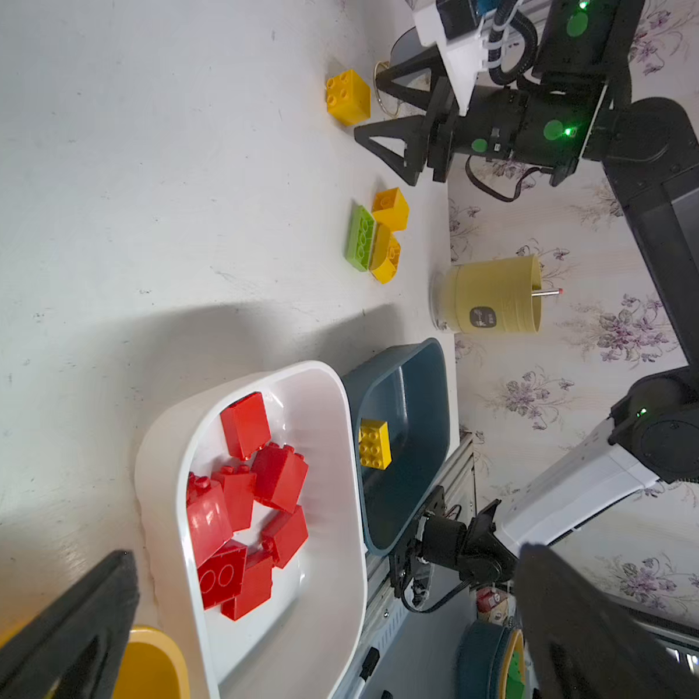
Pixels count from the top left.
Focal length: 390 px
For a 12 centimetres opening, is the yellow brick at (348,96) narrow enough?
yes
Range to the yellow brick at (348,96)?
41.0 centimetres.
